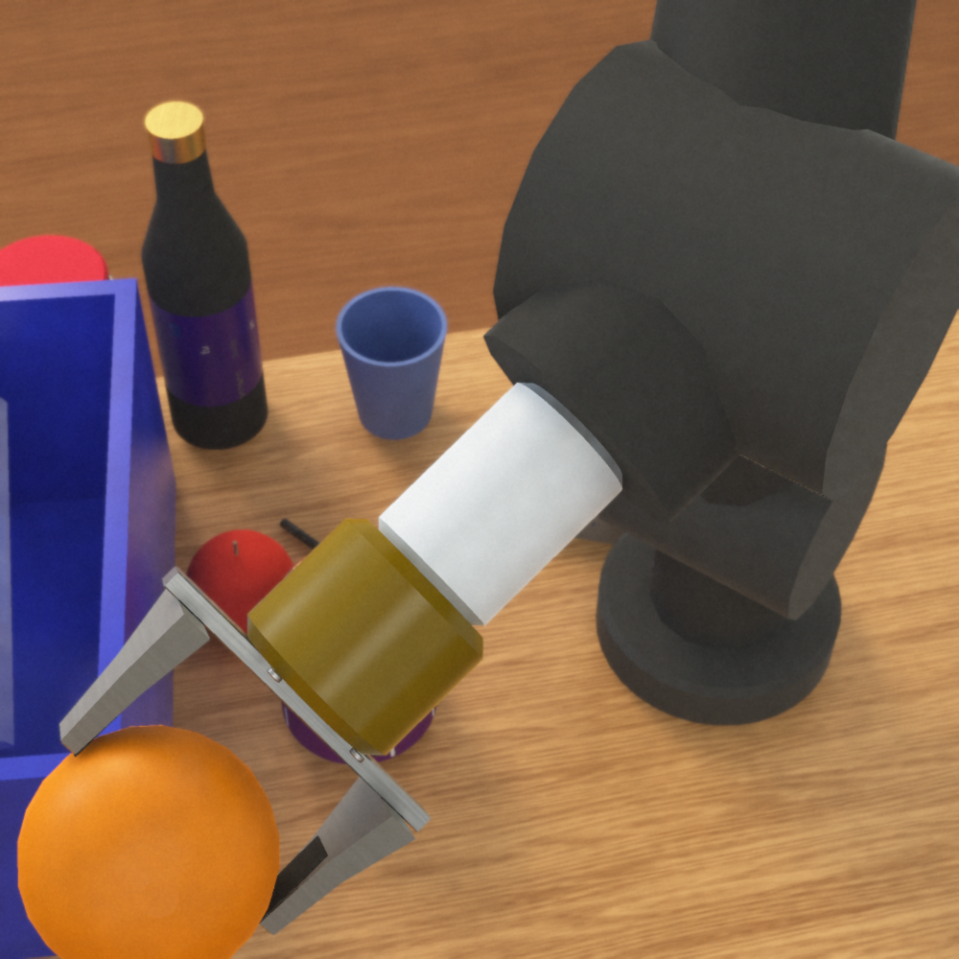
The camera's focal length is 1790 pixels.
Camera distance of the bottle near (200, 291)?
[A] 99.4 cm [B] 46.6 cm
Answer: A
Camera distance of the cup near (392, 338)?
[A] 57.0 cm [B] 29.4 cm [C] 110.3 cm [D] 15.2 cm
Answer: C
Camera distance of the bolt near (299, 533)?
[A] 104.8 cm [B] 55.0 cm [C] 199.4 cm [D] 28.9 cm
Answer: A
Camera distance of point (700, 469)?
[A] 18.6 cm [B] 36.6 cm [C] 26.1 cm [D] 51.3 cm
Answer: D
